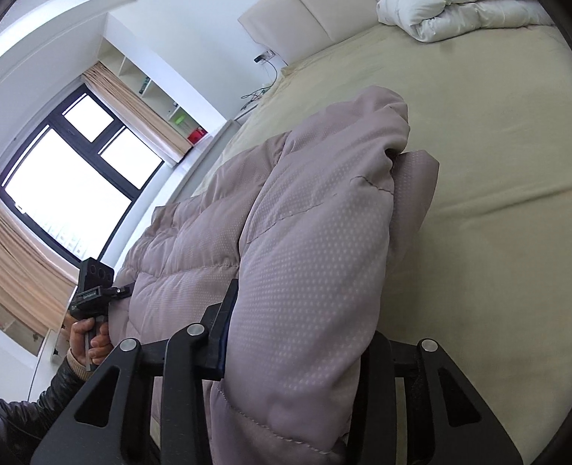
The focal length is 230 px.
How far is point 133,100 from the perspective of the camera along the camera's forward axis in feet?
7.344

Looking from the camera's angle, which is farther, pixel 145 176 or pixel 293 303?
pixel 145 176

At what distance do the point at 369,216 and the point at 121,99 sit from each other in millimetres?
3504

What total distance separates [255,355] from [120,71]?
12.135ft

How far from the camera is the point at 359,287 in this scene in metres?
0.068

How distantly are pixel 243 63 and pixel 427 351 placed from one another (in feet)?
8.815

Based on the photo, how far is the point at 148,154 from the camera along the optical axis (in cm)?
273.2

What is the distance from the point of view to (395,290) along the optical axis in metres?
0.193

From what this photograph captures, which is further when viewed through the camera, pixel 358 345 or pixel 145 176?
pixel 145 176

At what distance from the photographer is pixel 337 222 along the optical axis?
0.076m

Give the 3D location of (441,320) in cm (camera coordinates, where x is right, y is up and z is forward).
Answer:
(13.0, -7.3, 15.0)

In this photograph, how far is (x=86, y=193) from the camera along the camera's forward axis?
2075 millimetres

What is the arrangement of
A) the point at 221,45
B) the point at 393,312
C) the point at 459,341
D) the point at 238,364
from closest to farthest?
the point at 238,364
the point at 459,341
the point at 393,312
the point at 221,45

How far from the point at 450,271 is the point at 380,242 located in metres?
0.154

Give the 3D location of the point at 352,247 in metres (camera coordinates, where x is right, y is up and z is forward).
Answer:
(0.021, -0.005, 0.072)

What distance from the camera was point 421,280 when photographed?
18.3 cm

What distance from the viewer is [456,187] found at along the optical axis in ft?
0.687
